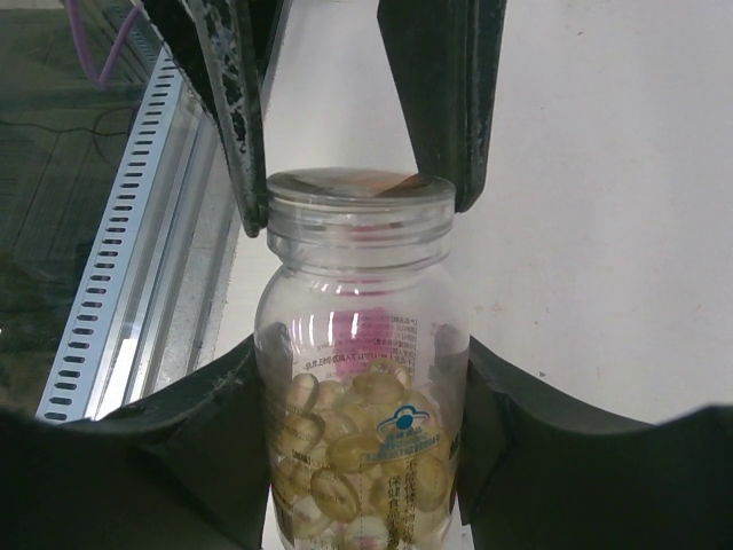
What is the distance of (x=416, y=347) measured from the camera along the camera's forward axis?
0.089 meters

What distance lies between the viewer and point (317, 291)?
88 millimetres

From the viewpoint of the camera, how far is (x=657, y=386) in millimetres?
286

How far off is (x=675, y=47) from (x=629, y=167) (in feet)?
0.432

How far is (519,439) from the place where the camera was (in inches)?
2.86

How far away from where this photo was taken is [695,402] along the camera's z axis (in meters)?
0.280

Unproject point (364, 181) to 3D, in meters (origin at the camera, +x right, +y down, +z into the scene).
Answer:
(-0.001, -0.020, 0.093)

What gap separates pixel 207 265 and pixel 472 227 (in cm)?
20.8

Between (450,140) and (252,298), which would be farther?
(252,298)

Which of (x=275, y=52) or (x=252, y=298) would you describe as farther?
(x=275, y=52)

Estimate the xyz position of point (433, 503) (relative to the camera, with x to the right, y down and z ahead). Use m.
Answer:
(0.015, 0.051, 0.101)

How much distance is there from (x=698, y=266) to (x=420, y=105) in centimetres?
29.8

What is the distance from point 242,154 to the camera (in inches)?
3.26

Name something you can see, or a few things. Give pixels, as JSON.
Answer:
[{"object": "clear bottle", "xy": [360, 343]}]

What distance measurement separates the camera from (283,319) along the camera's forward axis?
0.301ft

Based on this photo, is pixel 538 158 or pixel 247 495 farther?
pixel 538 158

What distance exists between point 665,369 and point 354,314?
287mm

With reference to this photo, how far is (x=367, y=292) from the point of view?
86 millimetres
